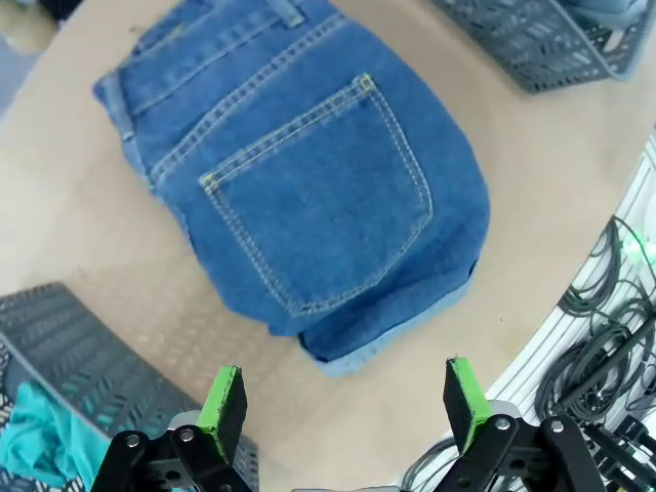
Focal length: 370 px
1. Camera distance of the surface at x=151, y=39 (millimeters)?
241 millimeters
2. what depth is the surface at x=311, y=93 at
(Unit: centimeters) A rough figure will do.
23 centimeters
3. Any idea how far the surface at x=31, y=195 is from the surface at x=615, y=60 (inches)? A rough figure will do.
22 inches
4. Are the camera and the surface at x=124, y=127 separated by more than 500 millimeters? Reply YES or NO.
NO
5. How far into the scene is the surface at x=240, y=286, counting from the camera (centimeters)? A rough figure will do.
25 centimeters
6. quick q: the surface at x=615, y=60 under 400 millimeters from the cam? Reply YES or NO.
YES
